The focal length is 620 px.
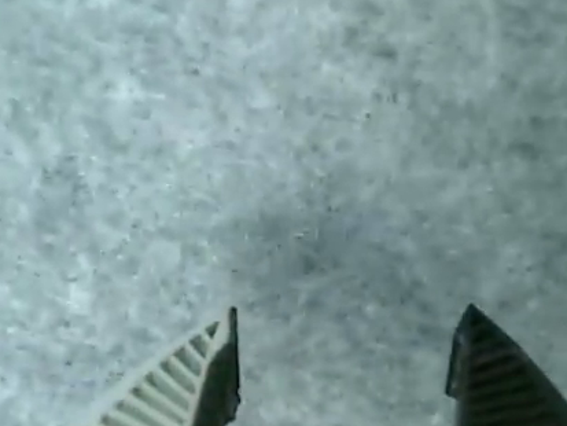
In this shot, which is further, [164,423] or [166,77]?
[166,77]

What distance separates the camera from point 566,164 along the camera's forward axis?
12.2cm

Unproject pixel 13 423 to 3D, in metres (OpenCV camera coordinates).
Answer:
(-0.060, 0.047, 0.138)

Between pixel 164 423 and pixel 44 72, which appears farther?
pixel 44 72

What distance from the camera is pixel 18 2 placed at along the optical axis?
4.83 inches

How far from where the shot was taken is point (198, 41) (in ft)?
0.40

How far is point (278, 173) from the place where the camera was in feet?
0.41

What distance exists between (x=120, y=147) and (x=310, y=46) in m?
0.04

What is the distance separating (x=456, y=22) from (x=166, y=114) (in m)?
0.06

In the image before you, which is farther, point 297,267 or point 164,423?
point 297,267

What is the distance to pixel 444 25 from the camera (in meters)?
0.12

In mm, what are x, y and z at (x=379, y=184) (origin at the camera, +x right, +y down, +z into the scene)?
(19, -6, 124)

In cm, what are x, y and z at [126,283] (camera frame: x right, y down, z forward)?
(-3.3, 1.5, 13.1)

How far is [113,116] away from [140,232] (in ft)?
0.08

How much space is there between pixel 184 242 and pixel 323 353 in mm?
38

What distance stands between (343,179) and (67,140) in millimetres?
56

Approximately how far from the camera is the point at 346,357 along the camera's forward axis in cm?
13.1

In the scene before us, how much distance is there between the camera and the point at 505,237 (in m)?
0.12

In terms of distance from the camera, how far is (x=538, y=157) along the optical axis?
0.402ft

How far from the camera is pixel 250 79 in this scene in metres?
0.12
